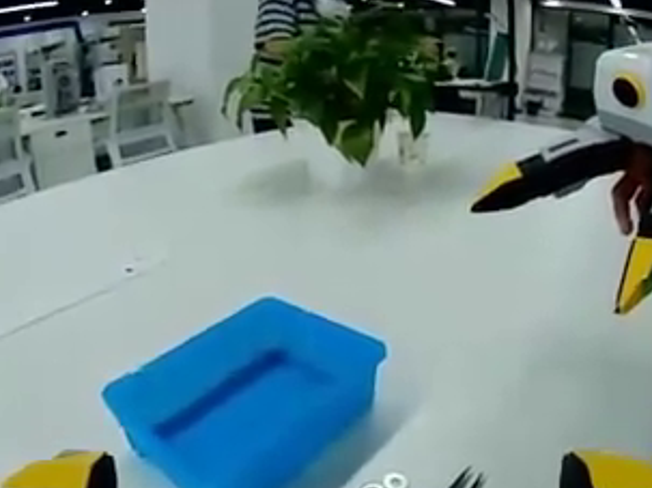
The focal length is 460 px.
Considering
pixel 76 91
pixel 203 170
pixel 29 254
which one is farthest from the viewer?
pixel 76 91

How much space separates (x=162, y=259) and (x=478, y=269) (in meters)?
0.41

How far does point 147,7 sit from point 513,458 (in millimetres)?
4040

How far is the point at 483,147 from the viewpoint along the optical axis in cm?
122.5

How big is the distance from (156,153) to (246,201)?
227.1 cm

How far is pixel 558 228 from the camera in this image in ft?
2.14

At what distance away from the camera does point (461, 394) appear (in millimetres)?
335

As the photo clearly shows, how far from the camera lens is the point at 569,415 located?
0.30 meters

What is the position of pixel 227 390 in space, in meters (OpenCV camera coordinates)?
(-0.079, 0.115, 0.342)

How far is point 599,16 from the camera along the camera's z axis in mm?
4742

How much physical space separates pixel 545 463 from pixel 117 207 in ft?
2.59

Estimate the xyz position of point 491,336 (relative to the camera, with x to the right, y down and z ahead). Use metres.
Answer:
(0.156, 0.087, 0.405)

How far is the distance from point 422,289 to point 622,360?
0.751ft

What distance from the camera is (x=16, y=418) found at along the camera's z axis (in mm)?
296

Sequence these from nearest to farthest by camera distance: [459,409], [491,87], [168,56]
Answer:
[459,409]
[491,87]
[168,56]

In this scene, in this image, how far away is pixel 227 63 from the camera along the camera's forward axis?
120.07 inches

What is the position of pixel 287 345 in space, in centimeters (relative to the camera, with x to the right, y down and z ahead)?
(-3.3, 8.6, 37.9)

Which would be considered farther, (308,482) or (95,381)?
(95,381)

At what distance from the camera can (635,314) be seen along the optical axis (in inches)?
16.36

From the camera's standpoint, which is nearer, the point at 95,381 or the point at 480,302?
the point at 95,381

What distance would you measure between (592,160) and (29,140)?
8.727 feet

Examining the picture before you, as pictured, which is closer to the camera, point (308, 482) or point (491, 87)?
point (308, 482)

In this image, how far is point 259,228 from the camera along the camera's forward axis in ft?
2.19
